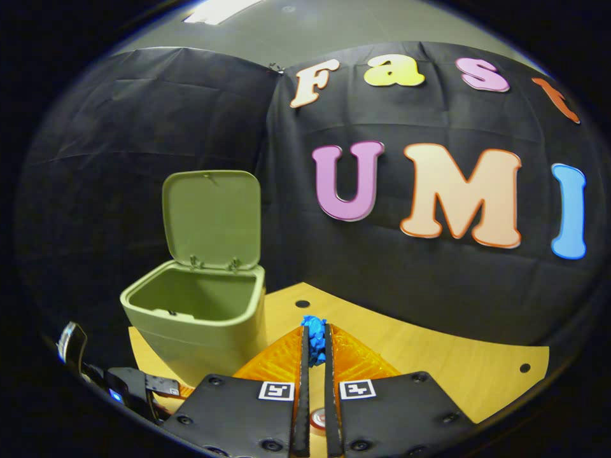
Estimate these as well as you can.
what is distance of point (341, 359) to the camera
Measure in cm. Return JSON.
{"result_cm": 8.2}
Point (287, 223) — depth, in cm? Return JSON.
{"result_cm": 96.5}
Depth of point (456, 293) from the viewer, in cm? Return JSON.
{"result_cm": 43.6}
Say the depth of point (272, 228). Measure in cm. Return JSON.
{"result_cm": 104.7}
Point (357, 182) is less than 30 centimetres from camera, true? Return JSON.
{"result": false}
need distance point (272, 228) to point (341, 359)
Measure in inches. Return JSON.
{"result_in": 38.9}
